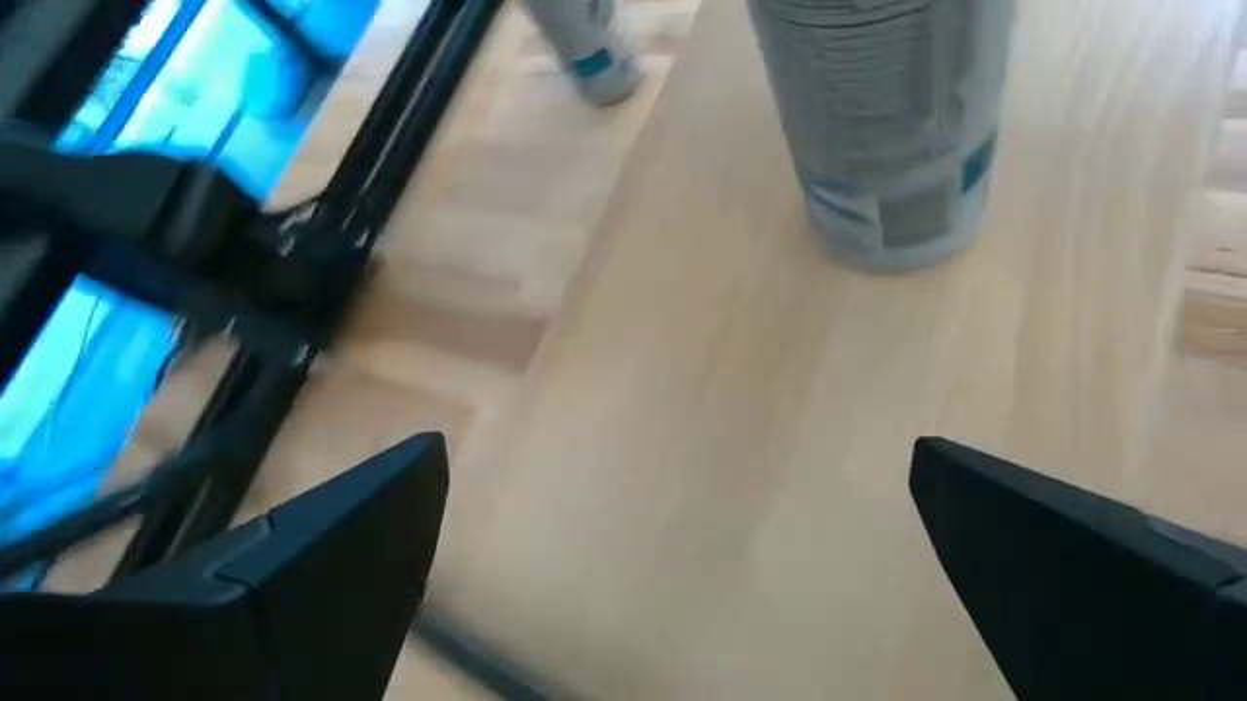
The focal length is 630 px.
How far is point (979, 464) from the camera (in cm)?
9.1
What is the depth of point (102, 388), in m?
2.10
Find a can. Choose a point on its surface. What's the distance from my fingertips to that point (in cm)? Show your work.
Where the fingertips would meet: pixel (697, 457), depth ≈ 10.9 cm
Can: pixel (885, 67), depth ≈ 14.2 cm
Forward = object depth - fingertip depth = 14.2 - 10.9 = 3.3 cm
Right of the fingertips ≈ 4.6 cm
Down from the fingertips ≈ -8.3 cm
Straight-line distance = sqrt(forward^2 + right^2 + down^2) = sqrt(3.3^2 + 4.6^2 + (-8.3)^2) = 10.0 cm
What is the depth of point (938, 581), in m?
0.17
